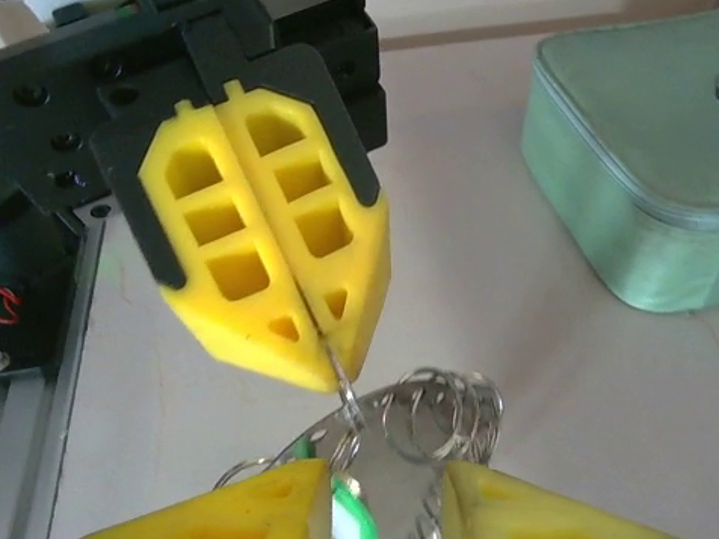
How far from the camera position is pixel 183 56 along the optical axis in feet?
0.447

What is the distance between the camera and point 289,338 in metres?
0.121

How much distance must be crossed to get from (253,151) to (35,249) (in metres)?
0.339

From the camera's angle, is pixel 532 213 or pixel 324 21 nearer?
pixel 324 21

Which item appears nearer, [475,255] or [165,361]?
[165,361]

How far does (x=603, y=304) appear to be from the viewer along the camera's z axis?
1.311 feet

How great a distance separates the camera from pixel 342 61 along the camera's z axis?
0.165 m

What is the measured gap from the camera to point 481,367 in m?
0.371

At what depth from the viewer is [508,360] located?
374mm

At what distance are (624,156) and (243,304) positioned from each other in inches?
12.55

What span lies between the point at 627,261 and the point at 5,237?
15.67 inches

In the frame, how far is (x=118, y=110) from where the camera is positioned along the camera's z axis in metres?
0.129

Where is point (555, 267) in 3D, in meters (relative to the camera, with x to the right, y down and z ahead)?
(0.141, -0.001, 0.424)

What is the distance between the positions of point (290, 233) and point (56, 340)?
33.3 centimetres

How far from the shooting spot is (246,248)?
122mm

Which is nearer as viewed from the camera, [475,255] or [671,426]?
[671,426]

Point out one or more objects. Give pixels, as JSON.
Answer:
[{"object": "keyring", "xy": [431, 420]}]

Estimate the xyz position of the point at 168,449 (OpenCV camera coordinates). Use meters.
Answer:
(-0.111, 0.104, 0.346)
